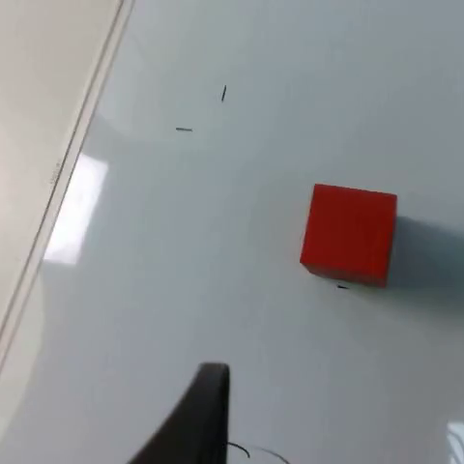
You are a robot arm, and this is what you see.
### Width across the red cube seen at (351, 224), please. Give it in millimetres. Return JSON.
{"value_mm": 49}

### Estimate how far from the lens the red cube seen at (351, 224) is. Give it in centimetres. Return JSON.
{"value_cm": 33.7}

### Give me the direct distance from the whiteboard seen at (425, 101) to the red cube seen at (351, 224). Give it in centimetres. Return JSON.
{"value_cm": 11.9}

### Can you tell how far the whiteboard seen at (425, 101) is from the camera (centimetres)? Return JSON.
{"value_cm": 39.6}

